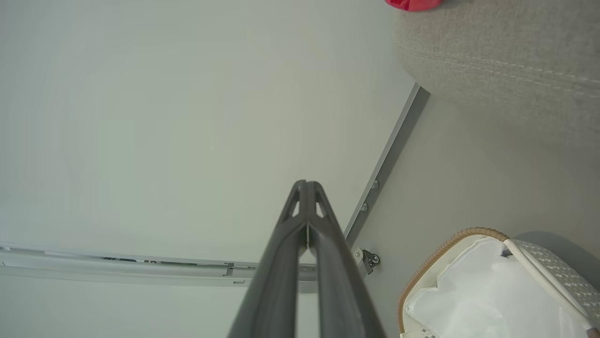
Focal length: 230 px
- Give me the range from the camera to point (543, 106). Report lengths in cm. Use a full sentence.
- The z-distance from the camera to point (543, 106) is 15.3 cm.
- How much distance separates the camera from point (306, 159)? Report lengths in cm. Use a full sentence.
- The range from the camera to point (306, 159) is 71.4 cm.
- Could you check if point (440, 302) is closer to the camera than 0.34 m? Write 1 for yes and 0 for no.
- 0
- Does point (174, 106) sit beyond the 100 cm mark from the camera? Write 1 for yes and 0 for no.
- 0
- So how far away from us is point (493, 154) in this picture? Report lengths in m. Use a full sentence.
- Relative to the camera, point (493, 154) sits at a depth of 0.474 m.
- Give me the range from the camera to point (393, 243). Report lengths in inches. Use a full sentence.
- The camera is separated from point (393, 243) by 28.8 in.
